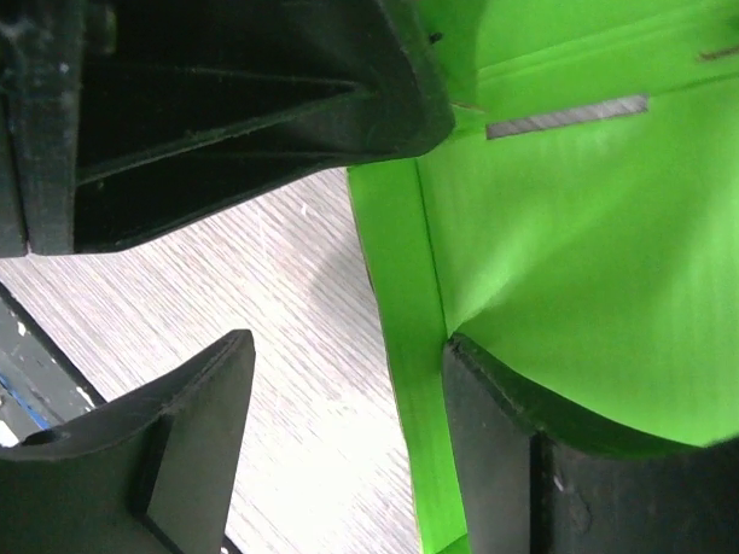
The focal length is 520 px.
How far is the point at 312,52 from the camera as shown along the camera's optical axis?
7.2 centimetres

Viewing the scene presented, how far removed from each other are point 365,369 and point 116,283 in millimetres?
128

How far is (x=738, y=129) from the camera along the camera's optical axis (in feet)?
0.34

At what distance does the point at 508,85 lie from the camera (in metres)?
0.12

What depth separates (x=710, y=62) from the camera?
0.337 feet

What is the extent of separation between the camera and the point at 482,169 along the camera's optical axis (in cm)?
13.3

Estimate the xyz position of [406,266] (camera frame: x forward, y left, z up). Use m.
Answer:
(0.145, -0.010, 0.003)

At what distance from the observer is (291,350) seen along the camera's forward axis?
187 mm

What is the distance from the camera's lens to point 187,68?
67 mm

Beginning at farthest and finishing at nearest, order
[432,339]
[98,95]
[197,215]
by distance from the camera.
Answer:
[432,339] > [197,215] > [98,95]

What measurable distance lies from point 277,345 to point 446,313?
70 millimetres

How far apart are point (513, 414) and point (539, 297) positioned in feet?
0.18

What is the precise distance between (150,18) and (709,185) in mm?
109

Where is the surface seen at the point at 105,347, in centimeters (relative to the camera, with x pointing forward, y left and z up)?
(25.2, 13.0, -3.5)

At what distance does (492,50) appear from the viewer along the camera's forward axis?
11.9 centimetres

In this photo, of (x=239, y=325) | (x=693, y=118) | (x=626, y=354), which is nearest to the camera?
(x=693, y=118)

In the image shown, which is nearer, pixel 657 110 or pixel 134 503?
pixel 134 503

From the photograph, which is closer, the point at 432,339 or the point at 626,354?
the point at 626,354

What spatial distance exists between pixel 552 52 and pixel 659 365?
76mm

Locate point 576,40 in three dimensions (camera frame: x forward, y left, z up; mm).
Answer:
(111, -44, 50)

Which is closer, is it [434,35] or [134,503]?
[134,503]

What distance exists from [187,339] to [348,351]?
0.265 ft

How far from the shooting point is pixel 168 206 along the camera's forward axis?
0.270ft
